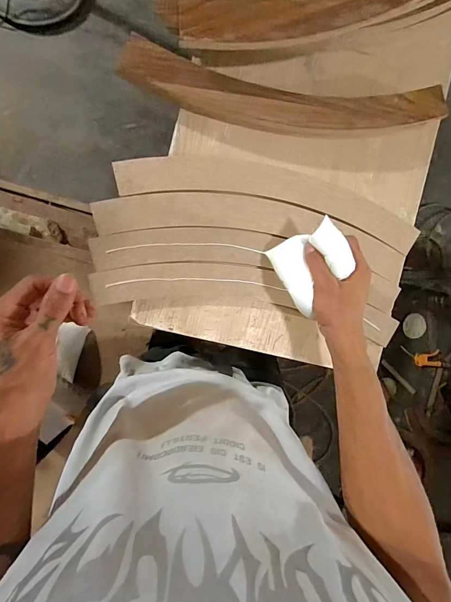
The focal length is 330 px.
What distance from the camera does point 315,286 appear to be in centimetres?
38.6

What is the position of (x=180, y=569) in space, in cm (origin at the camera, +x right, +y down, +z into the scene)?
(-2.6, 15.5, 19.4)

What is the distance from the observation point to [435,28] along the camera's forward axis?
47.8cm

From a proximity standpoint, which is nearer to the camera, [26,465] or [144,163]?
[26,465]

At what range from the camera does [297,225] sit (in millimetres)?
466

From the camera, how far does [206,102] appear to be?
0.43 metres

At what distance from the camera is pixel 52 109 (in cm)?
134.2

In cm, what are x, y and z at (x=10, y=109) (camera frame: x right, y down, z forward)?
(-85.9, -76.8, 130.5)

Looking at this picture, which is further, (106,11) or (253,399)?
(106,11)

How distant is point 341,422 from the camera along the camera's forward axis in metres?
0.39

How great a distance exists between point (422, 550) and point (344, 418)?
13.6cm

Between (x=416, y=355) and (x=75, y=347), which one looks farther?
(x=416, y=355)

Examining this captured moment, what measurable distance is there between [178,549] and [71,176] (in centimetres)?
155.1

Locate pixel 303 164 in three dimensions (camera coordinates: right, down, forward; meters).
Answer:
(0.116, -0.204, 0.479)

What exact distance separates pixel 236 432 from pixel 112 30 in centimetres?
169.8

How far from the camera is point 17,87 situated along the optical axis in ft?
4.26

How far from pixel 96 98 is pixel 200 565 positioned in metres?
1.65

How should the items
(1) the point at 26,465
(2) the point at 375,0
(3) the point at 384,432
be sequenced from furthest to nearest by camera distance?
1. (2) the point at 375,0
2. (3) the point at 384,432
3. (1) the point at 26,465

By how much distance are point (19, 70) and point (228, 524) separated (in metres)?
1.70

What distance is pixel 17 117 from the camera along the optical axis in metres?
1.32

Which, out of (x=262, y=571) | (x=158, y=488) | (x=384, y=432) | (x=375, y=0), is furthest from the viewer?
(x=375, y=0)

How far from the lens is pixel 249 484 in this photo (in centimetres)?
27.8

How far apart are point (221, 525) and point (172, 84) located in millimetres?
480
